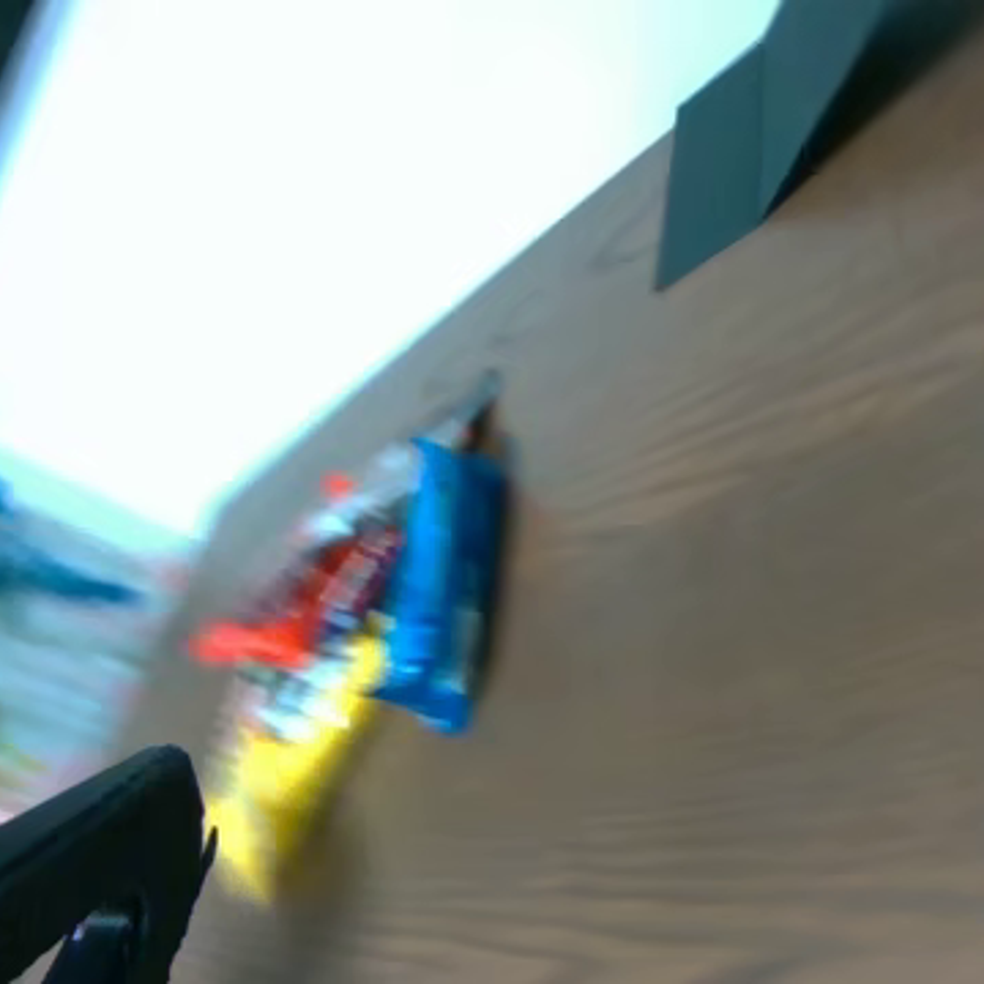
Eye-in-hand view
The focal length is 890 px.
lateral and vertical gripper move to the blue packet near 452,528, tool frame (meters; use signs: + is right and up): (-0.090, -0.143)
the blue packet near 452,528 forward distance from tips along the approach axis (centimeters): 34.5
